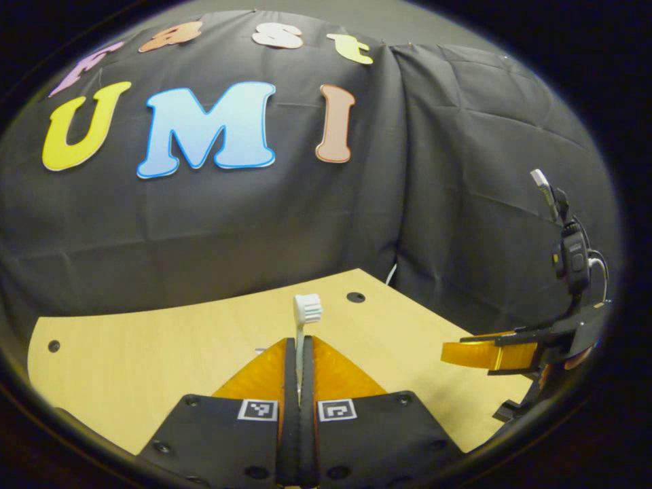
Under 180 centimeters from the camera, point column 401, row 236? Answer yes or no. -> Yes
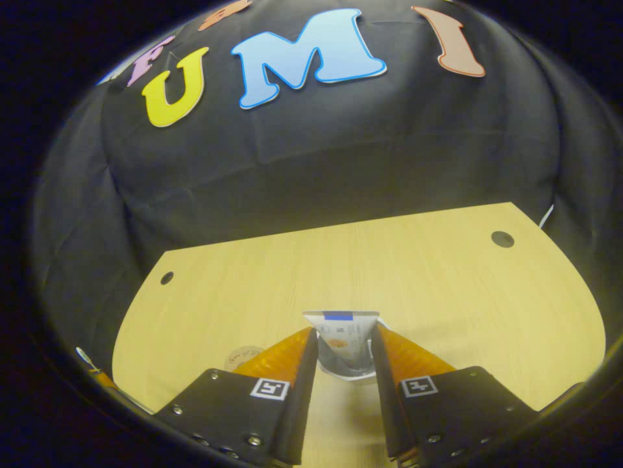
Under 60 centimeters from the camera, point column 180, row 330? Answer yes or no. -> Yes
